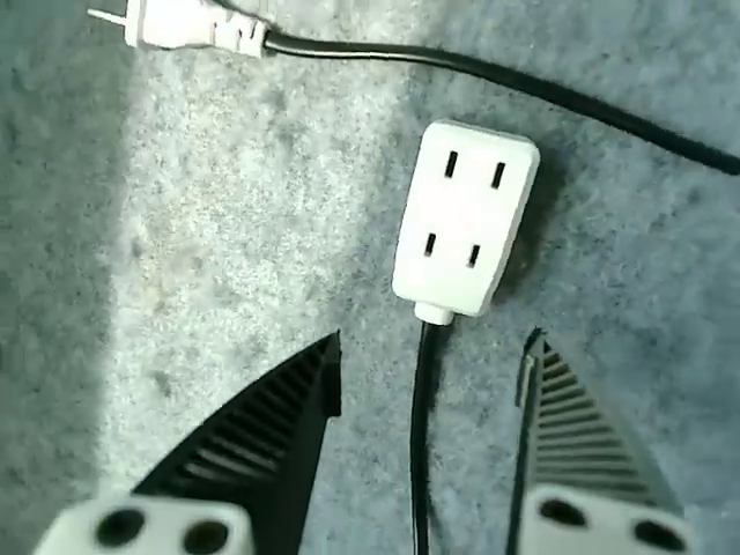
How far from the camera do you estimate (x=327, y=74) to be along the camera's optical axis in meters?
0.15

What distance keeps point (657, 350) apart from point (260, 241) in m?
0.13

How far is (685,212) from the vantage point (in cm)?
13.9

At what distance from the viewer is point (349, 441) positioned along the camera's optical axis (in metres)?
0.19

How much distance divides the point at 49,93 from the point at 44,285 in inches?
2.84

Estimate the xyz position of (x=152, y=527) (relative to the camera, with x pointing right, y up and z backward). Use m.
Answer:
(-0.030, -0.034, -0.072)

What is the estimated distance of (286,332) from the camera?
7.14 inches

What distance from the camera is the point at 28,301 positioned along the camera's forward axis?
206 mm

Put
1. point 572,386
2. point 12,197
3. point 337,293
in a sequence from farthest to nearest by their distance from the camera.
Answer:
1. point 12,197
2. point 337,293
3. point 572,386

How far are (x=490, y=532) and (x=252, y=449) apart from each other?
0.13 m

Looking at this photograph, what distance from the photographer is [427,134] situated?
131mm

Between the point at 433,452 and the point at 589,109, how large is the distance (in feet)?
0.39

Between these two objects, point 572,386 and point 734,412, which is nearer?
point 572,386

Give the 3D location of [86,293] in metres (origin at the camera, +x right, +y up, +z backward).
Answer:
(-0.107, -0.006, -0.198)

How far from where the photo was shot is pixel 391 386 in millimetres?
178

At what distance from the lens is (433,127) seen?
5.16 inches

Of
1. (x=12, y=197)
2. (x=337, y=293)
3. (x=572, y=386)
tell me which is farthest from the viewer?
(x=12, y=197)

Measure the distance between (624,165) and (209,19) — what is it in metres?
0.12

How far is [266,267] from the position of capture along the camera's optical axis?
17.5 cm

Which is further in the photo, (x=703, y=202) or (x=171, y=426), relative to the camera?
(x=171, y=426)

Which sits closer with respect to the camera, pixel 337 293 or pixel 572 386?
pixel 572 386

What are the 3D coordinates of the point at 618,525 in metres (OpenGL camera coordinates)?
(0.034, -0.034, -0.072)

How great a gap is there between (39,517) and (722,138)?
1.020 ft
